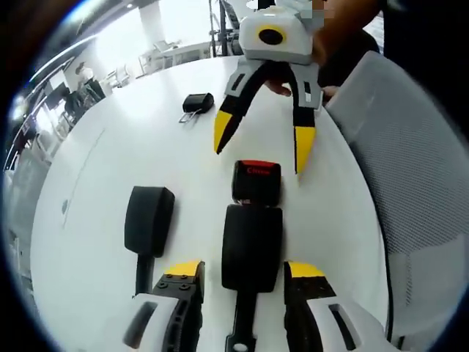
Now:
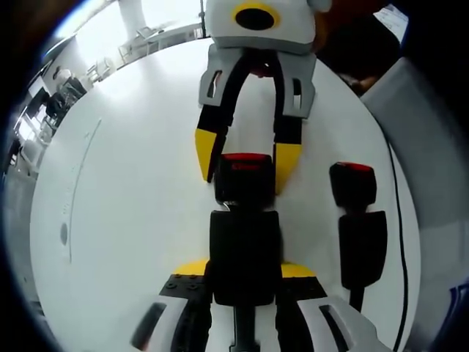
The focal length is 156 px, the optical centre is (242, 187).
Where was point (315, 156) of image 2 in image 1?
[235, 158]
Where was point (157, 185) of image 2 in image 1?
[126, 173]
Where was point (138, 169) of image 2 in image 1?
[119, 163]
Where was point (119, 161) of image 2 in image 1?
[111, 157]
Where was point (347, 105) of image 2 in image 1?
hidden
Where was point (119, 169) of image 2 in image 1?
[109, 161]
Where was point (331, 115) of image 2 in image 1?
[274, 124]
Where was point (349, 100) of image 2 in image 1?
hidden
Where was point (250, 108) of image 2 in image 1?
[199, 122]
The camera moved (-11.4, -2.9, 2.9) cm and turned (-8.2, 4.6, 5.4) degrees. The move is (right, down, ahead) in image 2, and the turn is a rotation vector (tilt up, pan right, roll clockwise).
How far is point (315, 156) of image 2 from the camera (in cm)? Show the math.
Match in image 1: (235, 158)
Lens distortion: too large to triangulate
Depth: about 16.3 cm
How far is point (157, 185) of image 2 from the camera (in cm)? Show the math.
Match in image 1: (126, 173)
Lens distortion: too large to triangulate
Depth: about 15.2 cm
